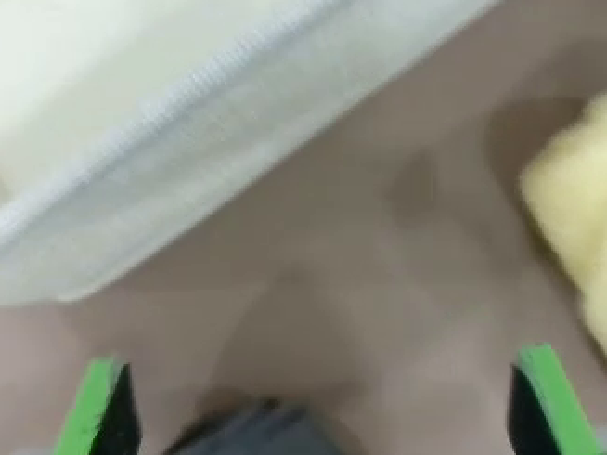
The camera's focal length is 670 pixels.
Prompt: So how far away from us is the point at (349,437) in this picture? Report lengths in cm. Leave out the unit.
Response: 26.7

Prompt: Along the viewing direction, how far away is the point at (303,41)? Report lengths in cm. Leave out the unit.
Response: 14.0

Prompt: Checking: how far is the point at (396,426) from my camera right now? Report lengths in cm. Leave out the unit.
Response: 26.7

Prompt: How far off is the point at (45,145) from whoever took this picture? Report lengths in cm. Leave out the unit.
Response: 26.5

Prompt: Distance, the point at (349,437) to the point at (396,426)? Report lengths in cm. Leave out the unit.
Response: 1.9

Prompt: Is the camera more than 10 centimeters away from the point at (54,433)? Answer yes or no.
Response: Yes.

